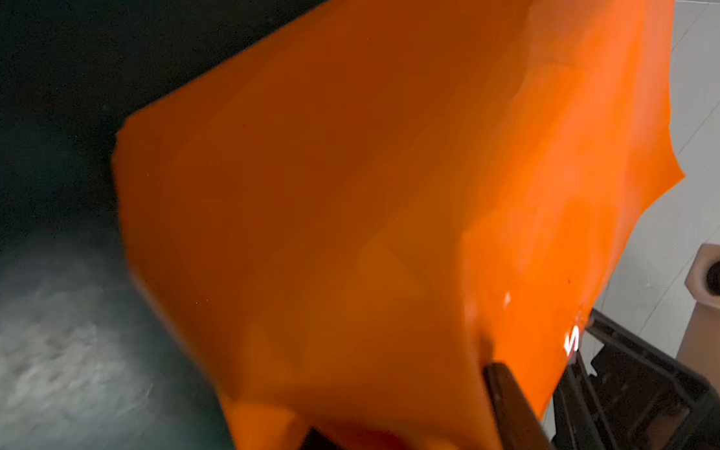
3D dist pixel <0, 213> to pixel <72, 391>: 43 millimeters
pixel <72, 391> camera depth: 113 millimeters
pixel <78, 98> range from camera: 90 millimeters
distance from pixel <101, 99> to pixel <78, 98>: 4 millimeters
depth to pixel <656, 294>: 603 millimeters
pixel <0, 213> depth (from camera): 89 millimeters
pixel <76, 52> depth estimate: 87 millimeters
